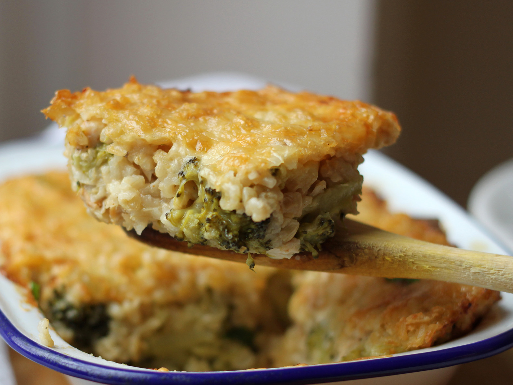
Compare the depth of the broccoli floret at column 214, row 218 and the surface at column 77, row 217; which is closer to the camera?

The broccoli floret at column 214, row 218

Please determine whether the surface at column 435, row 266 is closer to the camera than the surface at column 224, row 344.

Yep

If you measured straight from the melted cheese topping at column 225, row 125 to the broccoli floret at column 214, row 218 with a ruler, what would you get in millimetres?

35 mm

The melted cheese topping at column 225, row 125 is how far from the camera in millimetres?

301 mm

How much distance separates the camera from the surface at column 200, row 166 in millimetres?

286 mm

